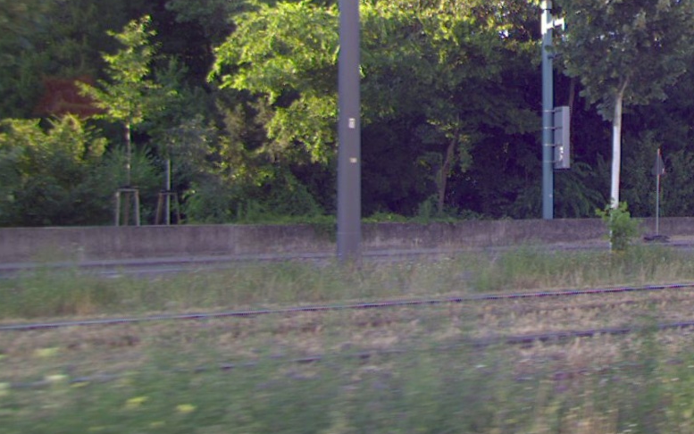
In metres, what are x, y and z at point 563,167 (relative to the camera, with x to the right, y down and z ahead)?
(7.61, -1.66, 30.52)

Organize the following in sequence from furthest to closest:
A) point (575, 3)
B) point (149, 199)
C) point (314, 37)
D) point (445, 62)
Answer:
point (149, 199)
point (445, 62)
point (314, 37)
point (575, 3)

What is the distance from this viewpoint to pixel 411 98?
1118 inches

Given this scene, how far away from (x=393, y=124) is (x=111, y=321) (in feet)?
71.2

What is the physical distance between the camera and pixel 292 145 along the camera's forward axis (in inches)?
1074

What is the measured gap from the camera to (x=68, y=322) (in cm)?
925

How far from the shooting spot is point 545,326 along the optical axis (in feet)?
26.5

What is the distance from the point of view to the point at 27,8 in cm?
1252

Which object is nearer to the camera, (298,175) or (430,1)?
(298,175)

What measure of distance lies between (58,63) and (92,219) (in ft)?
44.1

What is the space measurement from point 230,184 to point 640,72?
14.1 meters

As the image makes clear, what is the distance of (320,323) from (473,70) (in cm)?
2179

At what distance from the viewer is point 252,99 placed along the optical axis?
1099 inches

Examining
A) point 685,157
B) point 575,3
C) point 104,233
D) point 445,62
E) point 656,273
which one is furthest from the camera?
point 685,157

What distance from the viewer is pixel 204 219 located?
24189 millimetres

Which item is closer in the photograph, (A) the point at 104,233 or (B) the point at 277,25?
(A) the point at 104,233

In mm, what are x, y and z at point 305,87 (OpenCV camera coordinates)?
(-1087, -3620, 26225)

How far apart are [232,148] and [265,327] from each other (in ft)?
59.2

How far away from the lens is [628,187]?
29238 millimetres

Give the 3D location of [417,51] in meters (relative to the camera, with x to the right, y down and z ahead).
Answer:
(2.41, -5.44, 30.08)

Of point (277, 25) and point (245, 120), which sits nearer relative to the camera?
point (277, 25)

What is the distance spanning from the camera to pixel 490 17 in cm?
2810

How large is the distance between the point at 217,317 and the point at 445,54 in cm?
1910
